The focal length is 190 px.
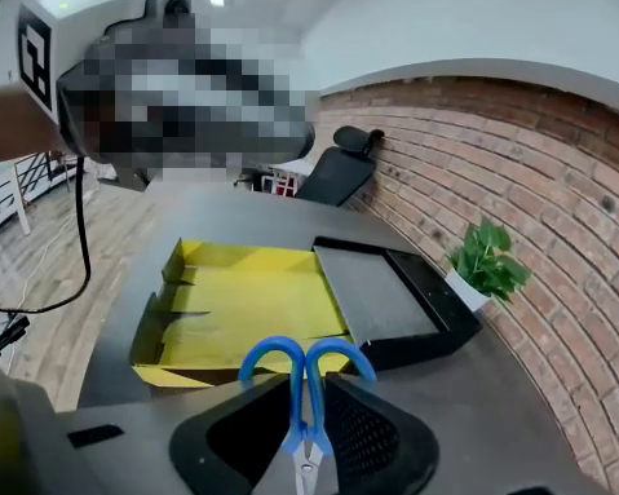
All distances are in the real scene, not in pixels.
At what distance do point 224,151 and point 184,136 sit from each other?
0.80 inches

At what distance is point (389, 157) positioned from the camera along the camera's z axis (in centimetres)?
88.3

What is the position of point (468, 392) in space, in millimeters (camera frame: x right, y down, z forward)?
(256, 219, 205)

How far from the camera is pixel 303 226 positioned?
0.524m

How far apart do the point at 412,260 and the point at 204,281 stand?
0.366 m

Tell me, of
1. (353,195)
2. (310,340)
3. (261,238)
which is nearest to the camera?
(310,340)

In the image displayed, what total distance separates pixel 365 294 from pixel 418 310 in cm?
8.6

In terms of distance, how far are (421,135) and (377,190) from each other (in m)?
0.325

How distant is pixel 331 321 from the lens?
0.264m

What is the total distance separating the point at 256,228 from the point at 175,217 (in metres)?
0.186

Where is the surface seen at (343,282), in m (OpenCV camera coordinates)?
(0.046, 0.047, 0.259)

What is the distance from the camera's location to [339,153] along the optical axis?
1.101 metres

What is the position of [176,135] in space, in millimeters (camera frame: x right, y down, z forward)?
(-61, -55, 77)

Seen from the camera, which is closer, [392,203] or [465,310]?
[465,310]

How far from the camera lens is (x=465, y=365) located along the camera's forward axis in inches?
9.99

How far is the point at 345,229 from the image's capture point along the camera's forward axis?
1.984 feet

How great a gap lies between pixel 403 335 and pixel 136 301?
33.7 cm

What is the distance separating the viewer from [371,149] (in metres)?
1.018

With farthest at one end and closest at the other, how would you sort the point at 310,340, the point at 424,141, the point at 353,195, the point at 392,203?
the point at 353,195 > the point at 392,203 > the point at 424,141 > the point at 310,340

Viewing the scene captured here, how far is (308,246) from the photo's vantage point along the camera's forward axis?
44.1cm

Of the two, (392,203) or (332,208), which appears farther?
(392,203)

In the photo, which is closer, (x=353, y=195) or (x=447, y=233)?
(x=447, y=233)

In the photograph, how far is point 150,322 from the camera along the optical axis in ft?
0.491
